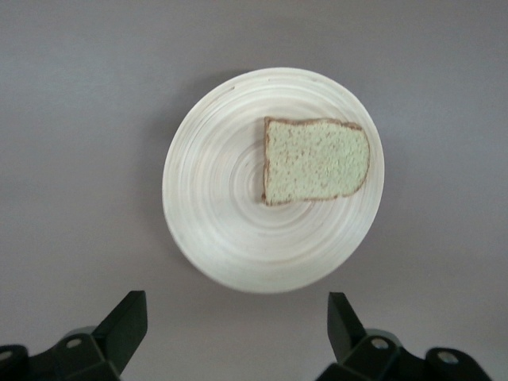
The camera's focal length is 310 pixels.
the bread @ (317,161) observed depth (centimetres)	40.9
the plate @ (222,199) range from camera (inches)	16.3
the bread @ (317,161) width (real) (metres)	0.143
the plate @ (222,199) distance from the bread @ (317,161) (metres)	0.136
